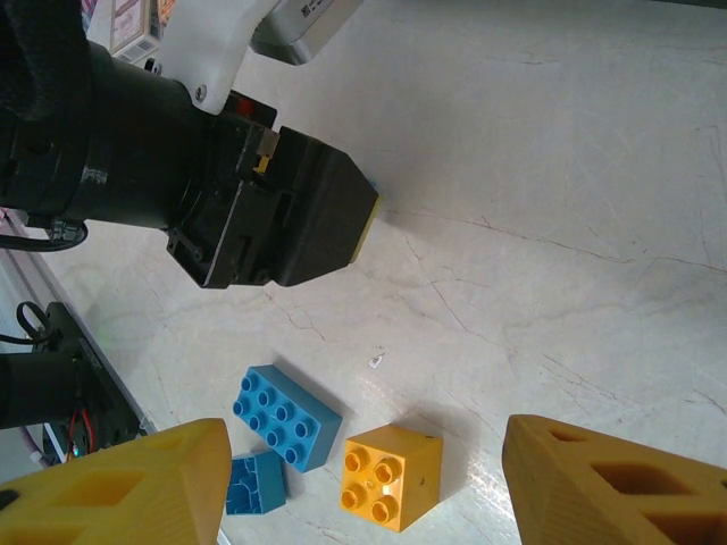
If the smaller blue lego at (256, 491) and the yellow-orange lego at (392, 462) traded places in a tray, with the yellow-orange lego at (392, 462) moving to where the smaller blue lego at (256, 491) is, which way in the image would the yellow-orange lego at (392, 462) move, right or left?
Left
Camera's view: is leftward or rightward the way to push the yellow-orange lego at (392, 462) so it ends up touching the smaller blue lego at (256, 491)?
Leftward
